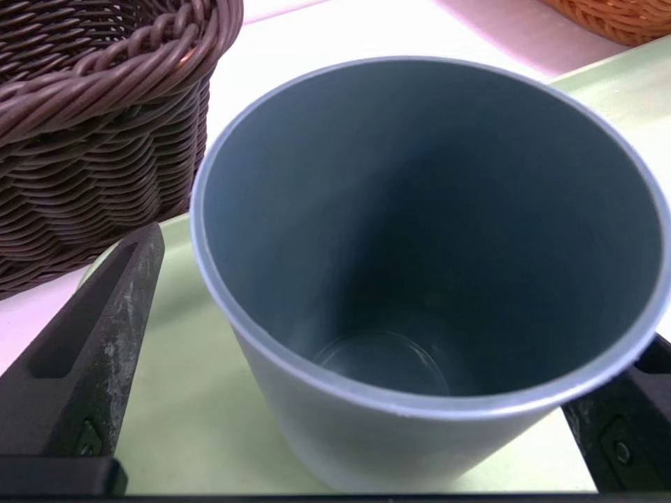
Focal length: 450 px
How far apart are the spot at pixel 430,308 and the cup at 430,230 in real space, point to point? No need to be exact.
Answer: about 3cm
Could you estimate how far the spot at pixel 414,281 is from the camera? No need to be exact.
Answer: about 14cm
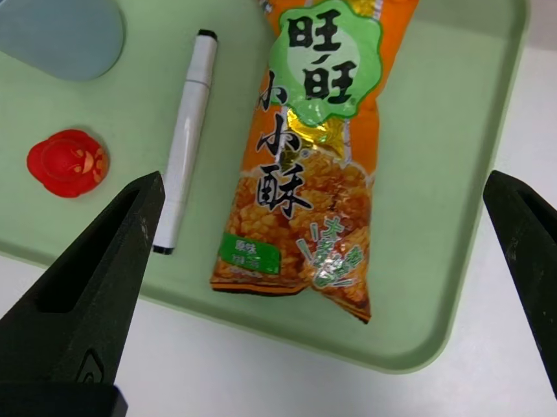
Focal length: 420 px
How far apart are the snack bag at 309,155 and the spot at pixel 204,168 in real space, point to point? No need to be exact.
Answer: about 9cm
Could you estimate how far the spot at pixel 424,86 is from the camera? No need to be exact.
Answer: about 27cm
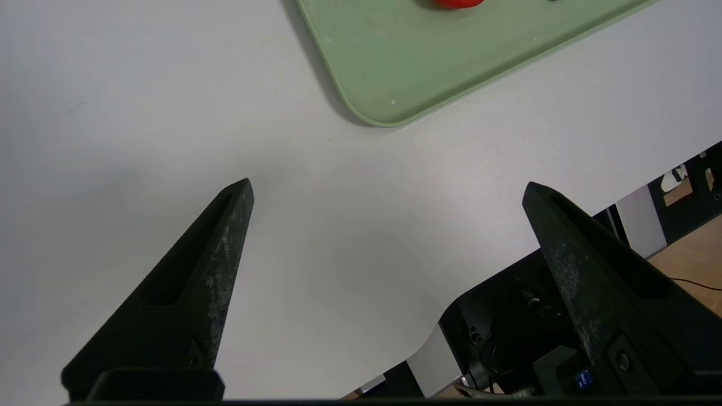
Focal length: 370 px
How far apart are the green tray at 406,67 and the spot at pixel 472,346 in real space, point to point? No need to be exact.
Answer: about 33cm
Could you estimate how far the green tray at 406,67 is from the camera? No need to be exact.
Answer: about 25cm
